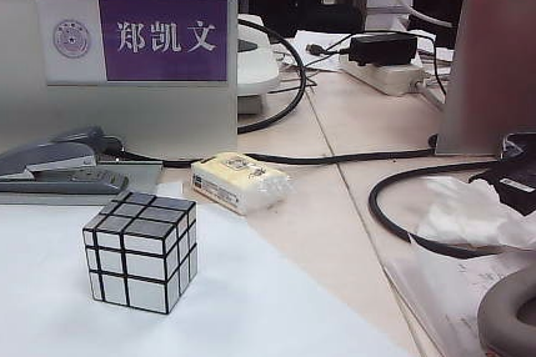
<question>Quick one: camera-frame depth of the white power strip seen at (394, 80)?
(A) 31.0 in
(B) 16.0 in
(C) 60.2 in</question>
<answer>A</answer>
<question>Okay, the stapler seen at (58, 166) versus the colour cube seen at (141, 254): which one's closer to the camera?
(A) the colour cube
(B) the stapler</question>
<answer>A</answer>
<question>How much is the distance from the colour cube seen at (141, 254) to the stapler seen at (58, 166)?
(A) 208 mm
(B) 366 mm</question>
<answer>A</answer>
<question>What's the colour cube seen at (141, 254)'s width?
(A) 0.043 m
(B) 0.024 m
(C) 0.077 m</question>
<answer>C</answer>
